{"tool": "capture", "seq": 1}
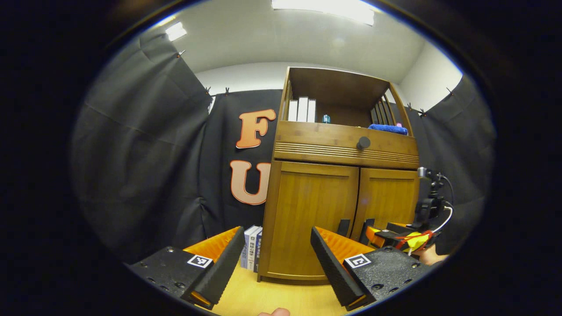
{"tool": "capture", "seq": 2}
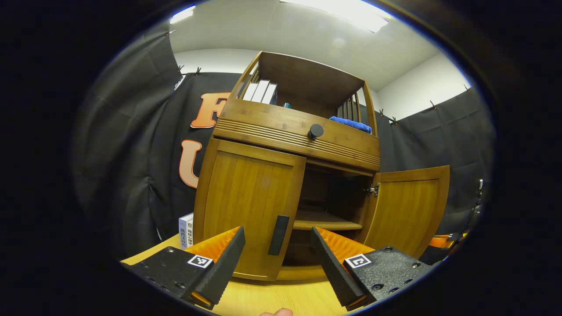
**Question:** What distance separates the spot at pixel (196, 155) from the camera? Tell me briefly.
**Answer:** Roughly 733 millimeters from the viewpoint.

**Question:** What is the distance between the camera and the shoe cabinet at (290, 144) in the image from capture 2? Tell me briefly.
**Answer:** Roughly 376 millimeters.

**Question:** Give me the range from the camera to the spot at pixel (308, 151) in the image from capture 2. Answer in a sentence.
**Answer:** It's roughly 379 millimeters from the lens.

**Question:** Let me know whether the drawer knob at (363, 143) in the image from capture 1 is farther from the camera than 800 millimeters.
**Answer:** No

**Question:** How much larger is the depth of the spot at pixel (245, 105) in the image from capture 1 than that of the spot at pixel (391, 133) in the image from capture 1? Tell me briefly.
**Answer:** Estimated 600 millimeters.

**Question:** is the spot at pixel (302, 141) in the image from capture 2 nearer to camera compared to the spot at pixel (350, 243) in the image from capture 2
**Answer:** No

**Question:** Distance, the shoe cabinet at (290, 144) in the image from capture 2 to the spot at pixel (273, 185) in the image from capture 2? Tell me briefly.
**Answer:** Roughly 129 millimeters in a straight line.

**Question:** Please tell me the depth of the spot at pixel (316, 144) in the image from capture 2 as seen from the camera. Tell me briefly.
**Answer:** 388 millimeters from the camera.

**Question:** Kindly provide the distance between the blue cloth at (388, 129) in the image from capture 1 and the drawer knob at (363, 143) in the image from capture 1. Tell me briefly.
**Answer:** Close to 193 millimeters.

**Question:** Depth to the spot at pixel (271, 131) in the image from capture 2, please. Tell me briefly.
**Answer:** Roughly 379 millimeters from the viewpoint.

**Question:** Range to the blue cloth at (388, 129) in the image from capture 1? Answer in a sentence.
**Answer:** That's 409 millimeters.

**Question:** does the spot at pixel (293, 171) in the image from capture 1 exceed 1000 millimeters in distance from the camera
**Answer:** No

